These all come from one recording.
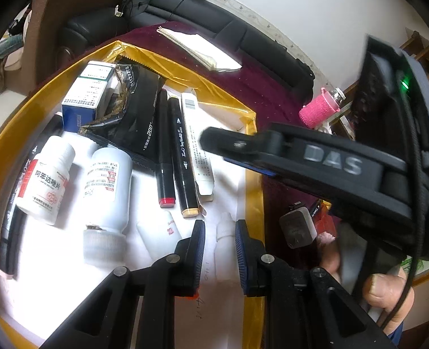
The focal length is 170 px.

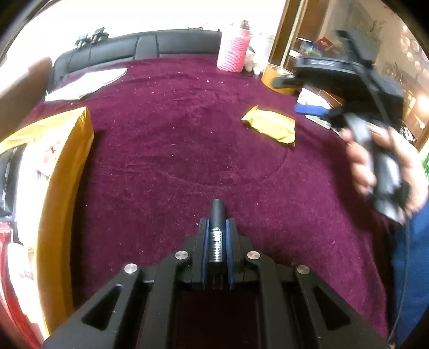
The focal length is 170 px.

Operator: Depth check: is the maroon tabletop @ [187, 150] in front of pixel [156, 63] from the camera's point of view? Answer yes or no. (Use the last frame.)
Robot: Yes.
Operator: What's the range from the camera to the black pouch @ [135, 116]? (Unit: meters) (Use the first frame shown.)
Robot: 0.128 meters.
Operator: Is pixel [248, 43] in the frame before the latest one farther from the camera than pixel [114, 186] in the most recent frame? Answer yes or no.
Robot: Yes.
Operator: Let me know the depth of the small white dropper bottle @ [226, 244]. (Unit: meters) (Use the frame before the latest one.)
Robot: 0.143 meters.
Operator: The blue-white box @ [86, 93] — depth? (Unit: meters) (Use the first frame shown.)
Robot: 0.106 meters.
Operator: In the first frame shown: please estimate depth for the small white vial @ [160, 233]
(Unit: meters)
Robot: 0.117 meters.
